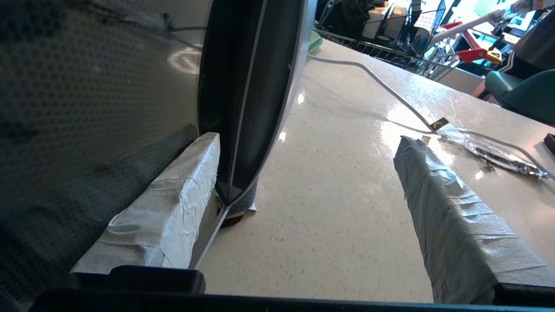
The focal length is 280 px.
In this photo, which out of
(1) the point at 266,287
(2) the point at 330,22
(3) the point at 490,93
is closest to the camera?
(1) the point at 266,287

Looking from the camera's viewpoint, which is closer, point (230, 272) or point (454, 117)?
point (230, 272)

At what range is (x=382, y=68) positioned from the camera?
73.5cm

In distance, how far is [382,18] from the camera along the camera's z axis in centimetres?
119.7

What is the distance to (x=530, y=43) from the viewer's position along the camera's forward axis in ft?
5.892

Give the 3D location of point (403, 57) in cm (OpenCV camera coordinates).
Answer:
(53.3, -42.1, 118.9)

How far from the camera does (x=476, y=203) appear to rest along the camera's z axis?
8.9 cm

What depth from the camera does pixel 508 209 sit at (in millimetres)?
434

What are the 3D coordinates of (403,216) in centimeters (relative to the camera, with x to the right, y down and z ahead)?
(16.4, 7.9, 36.4)

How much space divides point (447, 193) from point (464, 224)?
1.4cm

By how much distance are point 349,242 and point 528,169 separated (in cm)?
45.4

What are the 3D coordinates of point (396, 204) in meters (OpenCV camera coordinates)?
(0.161, 0.065, 0.377)

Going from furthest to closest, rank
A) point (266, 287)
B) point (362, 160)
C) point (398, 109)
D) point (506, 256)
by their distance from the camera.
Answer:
point (398, 109) → point (362, 160) → point (266, 287) → point (506, 256)

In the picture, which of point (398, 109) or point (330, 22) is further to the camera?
point (330, 22)

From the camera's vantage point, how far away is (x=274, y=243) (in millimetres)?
289

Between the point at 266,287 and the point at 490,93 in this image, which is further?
the point at 490,93

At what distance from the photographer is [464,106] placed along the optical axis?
691 mm

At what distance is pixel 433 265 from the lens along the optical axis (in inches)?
3.62

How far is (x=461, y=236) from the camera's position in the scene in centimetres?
8.0

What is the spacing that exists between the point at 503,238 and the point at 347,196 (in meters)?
0.291

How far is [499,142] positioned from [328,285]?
0.545 meters

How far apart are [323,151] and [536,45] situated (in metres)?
2.210

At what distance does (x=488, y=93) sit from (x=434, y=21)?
1.437 meters
